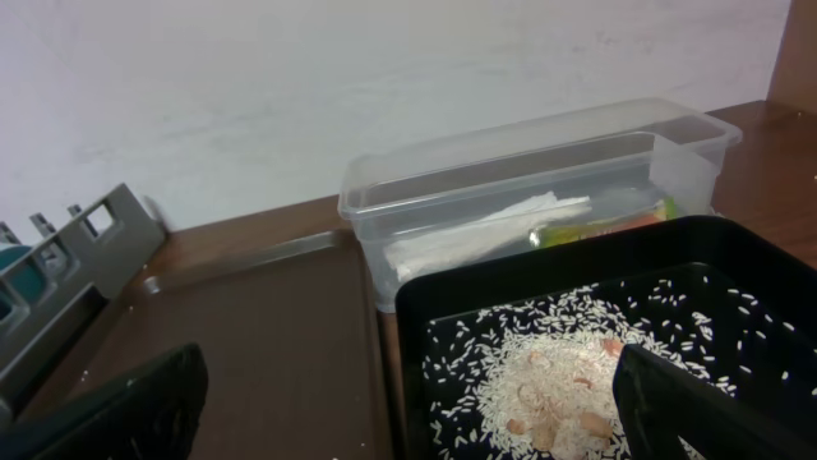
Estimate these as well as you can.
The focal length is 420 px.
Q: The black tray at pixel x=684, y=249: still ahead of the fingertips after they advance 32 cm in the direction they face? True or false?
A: false
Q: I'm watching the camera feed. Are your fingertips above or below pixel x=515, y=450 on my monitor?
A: above
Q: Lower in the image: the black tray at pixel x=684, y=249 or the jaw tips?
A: the jaw tips
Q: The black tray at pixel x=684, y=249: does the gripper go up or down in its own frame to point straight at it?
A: down
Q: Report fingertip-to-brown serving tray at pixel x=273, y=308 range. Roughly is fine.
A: 34 cm
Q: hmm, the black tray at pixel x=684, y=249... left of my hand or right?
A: right
